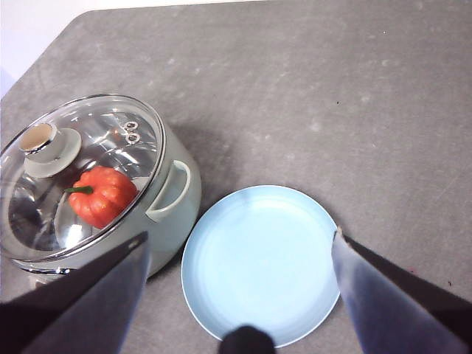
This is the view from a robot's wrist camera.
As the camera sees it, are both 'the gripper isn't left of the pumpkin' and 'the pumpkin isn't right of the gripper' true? yes
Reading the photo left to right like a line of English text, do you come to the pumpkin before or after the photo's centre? before
